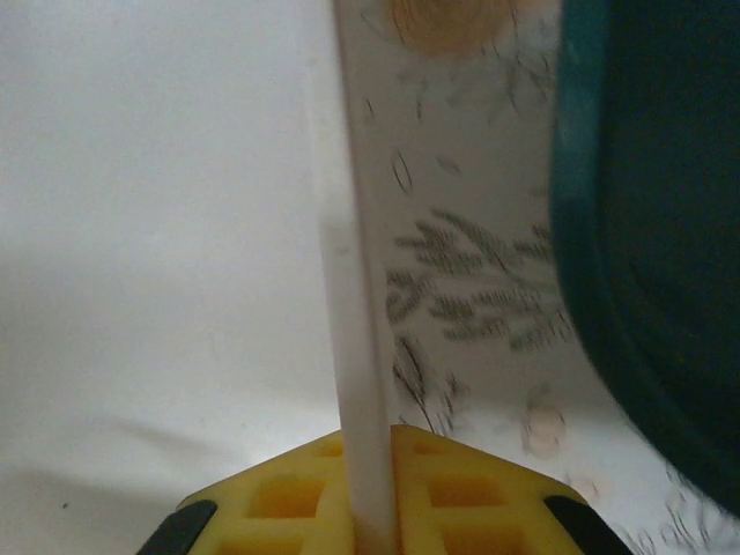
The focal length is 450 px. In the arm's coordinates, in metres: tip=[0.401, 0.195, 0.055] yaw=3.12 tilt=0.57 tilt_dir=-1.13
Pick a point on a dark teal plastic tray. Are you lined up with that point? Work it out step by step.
Dark teal plastic tray: pixel (645, 184)
Spot straight below the gripper: (414, 407)
Gap right in the image ~ 0.063 m
Gap up in the image ~ 0.059 m
Image right, in the arm's axes = (cos(yaw), sin(yaw)) = (cos(3.12), sin(3.12)) = (-1.000, 0.022)
Image up, in the arm's axes = (-sin(yaw), cos(yaw)) = (-0.022, -1.000)
Move = gap right * image right + gap up * image up = 0.063 * (-1.000, 0.022) + 0.059 * (-0.022, -1.000) = (-0.064, -0.058) m
Goal = tip + move = (0.401, 0.195) + (-0.064, -0.058) = (0.337, 0.137) m
Distance to move = sqrt((-0.064)**2 + (-0.058)**2) = 0.086 m
Lined up (within 0.02 m)? 0.086 >= 0.02, so no
